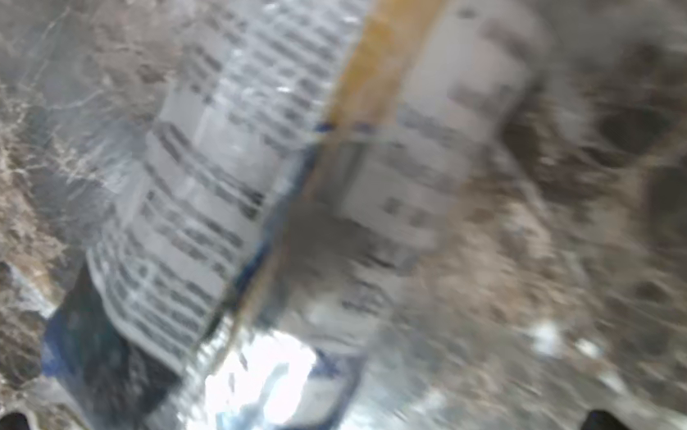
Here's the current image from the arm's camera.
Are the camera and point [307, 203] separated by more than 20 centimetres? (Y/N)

N

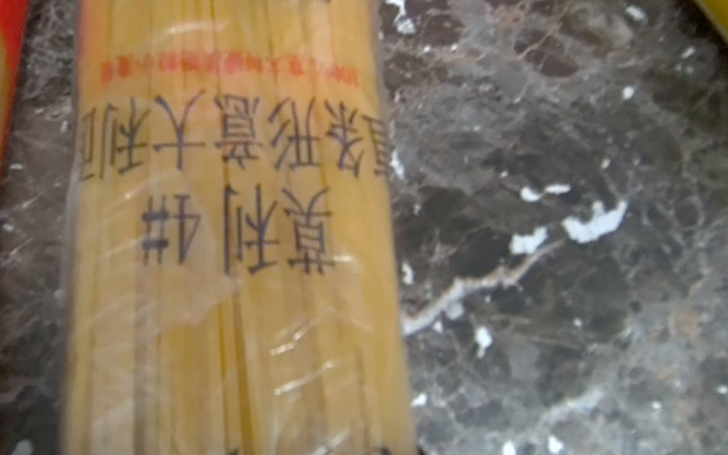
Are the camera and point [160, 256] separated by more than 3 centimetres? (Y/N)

Y

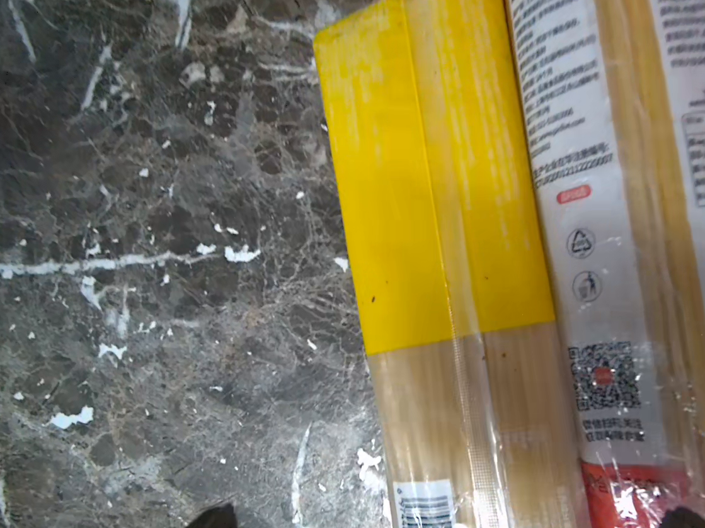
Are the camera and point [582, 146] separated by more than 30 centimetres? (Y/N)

N

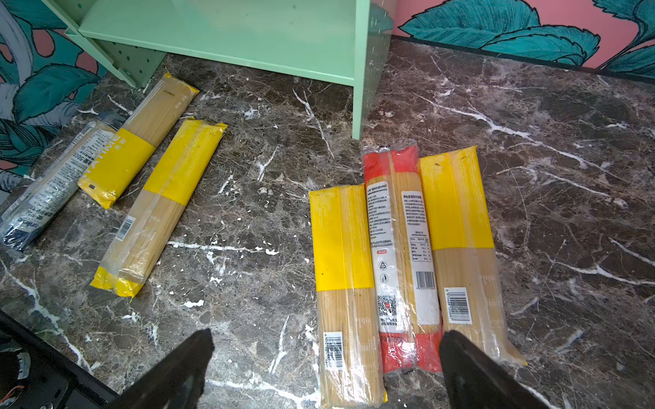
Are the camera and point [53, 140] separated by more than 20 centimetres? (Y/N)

Y

